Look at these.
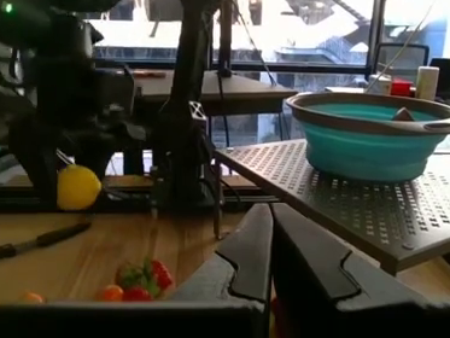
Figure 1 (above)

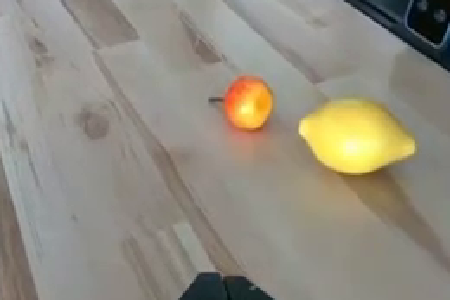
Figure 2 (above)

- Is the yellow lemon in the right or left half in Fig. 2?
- Right.
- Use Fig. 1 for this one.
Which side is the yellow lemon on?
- Left.
